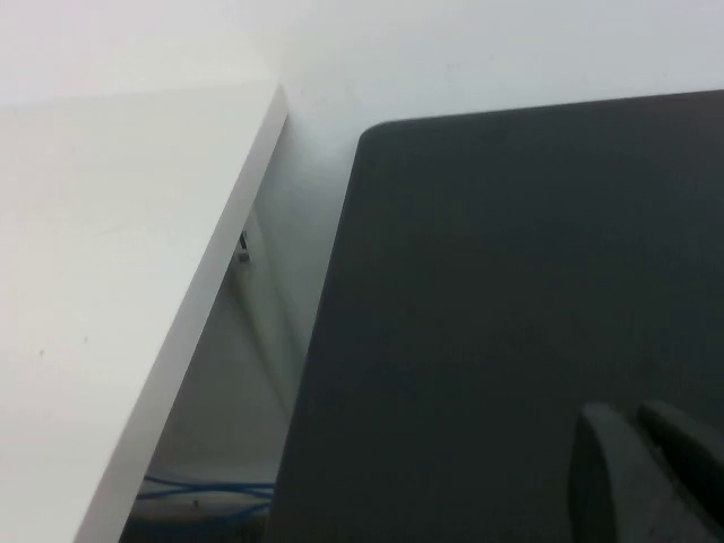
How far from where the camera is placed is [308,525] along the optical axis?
0.329m

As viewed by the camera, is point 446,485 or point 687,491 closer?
point 687,491

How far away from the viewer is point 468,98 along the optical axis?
0.539m

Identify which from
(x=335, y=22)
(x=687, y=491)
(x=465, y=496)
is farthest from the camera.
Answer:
(x=335, y=22)

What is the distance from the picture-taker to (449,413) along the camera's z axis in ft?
1.186

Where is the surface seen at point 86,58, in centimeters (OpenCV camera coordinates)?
(-22.4, -17.8, 55.9)

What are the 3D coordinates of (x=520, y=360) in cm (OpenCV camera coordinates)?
(8.5, 4.5, 37.5)

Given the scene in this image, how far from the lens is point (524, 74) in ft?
1.706

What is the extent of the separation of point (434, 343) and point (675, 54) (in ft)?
0.947

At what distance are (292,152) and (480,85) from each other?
0.545 feet

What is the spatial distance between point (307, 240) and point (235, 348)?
148 millimetres

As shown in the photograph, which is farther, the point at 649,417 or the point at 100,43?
the point at 100,43

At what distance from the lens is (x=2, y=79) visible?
0.581 metres

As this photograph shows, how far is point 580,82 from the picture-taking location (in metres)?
0.519

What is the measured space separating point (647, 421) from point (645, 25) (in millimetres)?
454

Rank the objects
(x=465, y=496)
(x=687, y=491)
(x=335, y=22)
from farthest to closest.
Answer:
1. (x=335, y=22)
2. (x=465, y=496)
3. (x=687, y=491)

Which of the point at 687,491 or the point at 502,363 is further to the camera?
the point at 502,363

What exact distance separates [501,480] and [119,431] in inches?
7.21

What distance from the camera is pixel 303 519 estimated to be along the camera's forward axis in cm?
33.2

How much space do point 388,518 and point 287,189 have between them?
13.96 inches

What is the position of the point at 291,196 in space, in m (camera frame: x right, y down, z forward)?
(-0.066, -0.074, 0.617)

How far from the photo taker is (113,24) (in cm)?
53.8

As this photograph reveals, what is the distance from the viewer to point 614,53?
19.76 inches
